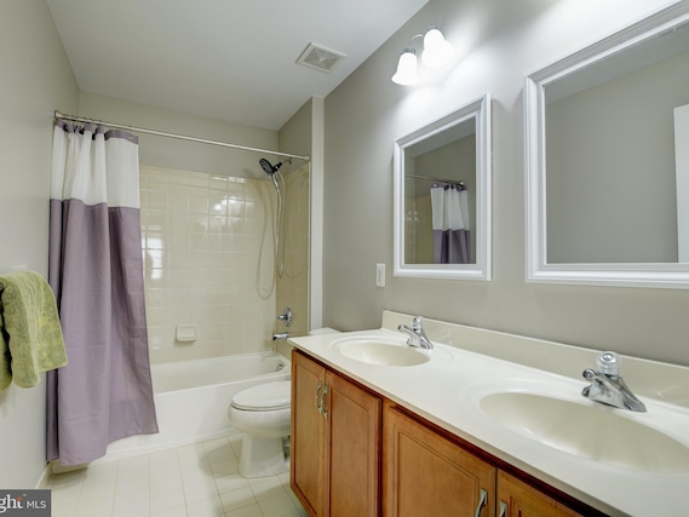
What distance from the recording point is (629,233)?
36.5 inches

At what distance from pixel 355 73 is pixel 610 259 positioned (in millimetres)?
1849

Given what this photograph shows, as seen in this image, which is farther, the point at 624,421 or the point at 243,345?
the point at 243,345

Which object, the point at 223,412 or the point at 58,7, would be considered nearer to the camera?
the point at 58,7

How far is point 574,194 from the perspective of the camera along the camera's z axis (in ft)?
3.44

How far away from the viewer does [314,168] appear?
255cm

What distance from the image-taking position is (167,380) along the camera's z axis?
8.91 ft

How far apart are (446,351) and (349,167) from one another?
137cm

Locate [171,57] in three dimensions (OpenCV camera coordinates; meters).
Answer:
(-1.06, -1.23, 2.11)

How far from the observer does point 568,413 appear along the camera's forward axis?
0.85m

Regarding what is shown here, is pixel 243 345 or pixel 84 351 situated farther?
pixel 243 345

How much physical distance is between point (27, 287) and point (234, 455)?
1.49 meters

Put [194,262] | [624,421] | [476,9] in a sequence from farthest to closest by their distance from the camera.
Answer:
[194,262], [476,9], [624,421]

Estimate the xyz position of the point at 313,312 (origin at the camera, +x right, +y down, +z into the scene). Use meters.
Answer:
(-0.23, 0.41, 2.52)

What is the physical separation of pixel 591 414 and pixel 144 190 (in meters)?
3.06

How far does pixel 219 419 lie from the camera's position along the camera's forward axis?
2.33 meters

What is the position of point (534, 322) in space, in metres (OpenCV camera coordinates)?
(0.64, 0.22, 1.12)

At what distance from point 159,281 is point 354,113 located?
2.01m

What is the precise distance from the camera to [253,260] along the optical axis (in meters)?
3.16

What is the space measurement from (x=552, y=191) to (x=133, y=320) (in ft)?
7.65

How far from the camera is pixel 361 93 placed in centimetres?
211

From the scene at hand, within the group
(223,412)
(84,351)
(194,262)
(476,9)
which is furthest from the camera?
(194,262)

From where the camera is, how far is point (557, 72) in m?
1.08
